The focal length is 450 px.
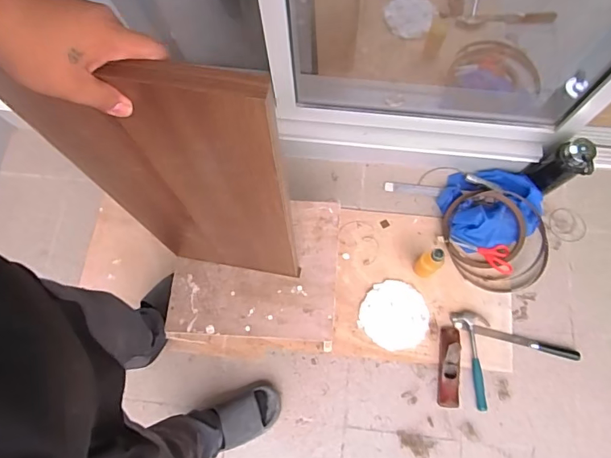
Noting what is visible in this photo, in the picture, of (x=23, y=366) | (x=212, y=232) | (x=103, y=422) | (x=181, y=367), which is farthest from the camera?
(x=181, y=367)

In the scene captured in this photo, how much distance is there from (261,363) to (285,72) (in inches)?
29.51

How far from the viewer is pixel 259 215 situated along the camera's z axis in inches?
24.42

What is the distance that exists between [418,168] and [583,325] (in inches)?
24.08

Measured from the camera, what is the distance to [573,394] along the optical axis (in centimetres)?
116.1

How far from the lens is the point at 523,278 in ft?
3.948

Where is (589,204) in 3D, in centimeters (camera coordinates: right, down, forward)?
(81.1, -7.0, 126.8)

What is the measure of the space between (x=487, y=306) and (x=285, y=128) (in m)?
0.725

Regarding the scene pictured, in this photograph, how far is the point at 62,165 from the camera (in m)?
1.380

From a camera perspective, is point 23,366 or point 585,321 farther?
point 585,321

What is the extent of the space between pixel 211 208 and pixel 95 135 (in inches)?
8.06

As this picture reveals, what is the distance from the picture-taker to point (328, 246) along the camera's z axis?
3.142ft

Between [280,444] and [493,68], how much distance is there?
1.215 m

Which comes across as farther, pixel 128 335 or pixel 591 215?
pixel 591 215

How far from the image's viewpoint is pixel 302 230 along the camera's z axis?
972 millimetres

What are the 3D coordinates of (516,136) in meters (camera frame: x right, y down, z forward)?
(0.545, -0.239, 1.143)

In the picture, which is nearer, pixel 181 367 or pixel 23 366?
pixel 23 366

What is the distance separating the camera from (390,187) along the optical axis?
4.302 ft

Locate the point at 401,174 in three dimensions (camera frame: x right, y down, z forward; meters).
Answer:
(0.285, -0.162, 1.319)

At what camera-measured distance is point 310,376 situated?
118.0 centimetres

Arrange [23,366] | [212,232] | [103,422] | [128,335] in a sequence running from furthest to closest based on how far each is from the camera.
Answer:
[128,335], [212,232], [103,422], [23,366]

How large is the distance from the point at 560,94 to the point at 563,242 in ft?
1.338

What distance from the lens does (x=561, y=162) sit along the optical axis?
109.0 centimetres
